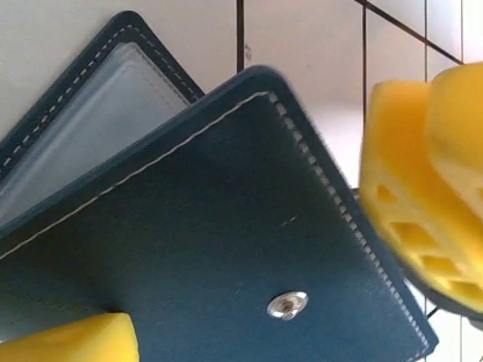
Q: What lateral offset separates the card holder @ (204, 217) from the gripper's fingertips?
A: 0.019 meters left, roughly.
